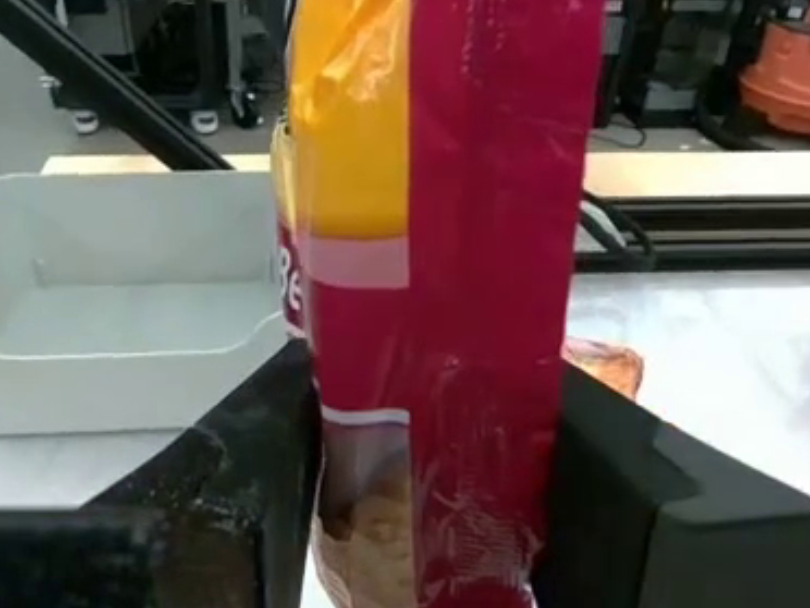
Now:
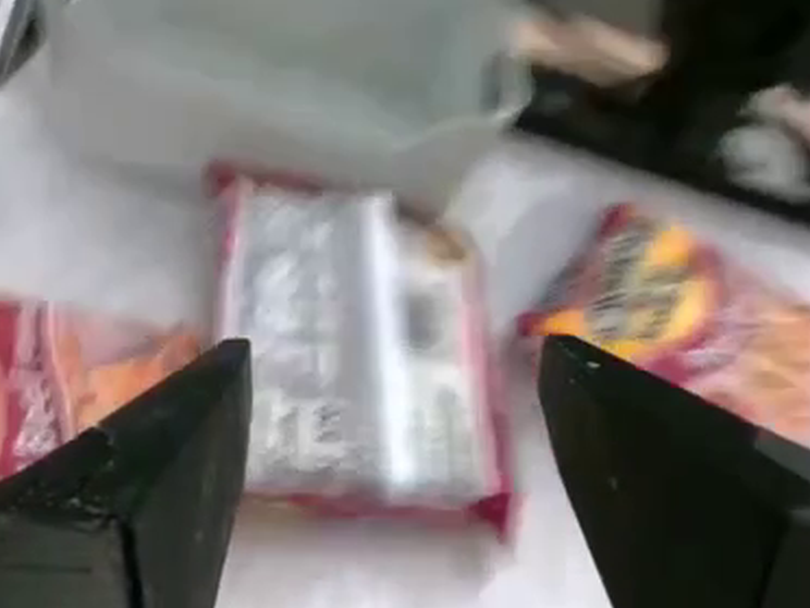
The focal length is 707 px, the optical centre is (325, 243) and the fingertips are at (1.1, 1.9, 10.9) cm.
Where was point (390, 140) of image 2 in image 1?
[225, 346]
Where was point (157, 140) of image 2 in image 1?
[46, 402]
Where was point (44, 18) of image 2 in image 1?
out of view
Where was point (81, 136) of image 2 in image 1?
out of view
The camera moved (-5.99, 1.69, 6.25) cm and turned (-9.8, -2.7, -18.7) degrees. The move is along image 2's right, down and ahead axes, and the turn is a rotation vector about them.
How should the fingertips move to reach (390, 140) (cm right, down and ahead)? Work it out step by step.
In image 1: (225, 346)
Lens distortion: small
With the camera's turn undone = (225, 346) rotated by (9.8, 2.7, 18.7) degrees = (251, 195)
Parallax in x = 251 − 390 = -139 px
Pixels from centre = 251 − 325 = -74 px
Depth = (focal length × move right − pixels from centre × move ahead) ÷ parallax = (707 × (-5.99) − (-74) × 6.25) ÷ (-139) = (-4234.93 − (-462.5)) ÷ (-139) = -3772.43 ÷ (-139) = 27.1 cm
Right of the camera = (x − centre x) × depth ÷ focal length = (390 − 325) × 27.1 ÷ 707 = 2.5 cm
Down from the camera = (y − centre y) × depth ÷ focal length = (140 − 243) × 27.1 ÷ 707 = -3.9 cm
From the fingertips = (right, down, depth) − fingertips = (2.5, -3.9, 27.1) − (1.1, 1.9, 10.9) = (1.4, -5.8, 16.2) cm
If I closed now, would that point be between the fingertips? no
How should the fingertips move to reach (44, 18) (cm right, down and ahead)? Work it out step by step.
In image 1: out of view, so can't triangulate
Depth ≈ 27.0 cm
Right of the camera = (x − centre x) × depth ÷ focal length = (44 − 325) × 27.0 ÷ 707 = -10.7 cm
Down from the camera = (y − centre y) × depth ÷ focal length = (18 − 243) × 27.0 ÷ 707 = -8.6 cm
From the fingertips = (right, down, depth) − fingertips = (-10.7, -8.6, 27.0) − (1.1, 1.9, 10.9) = (-11.8, -10.5, 16.1) cm
If I closed now, would that point be between the fingertips? no
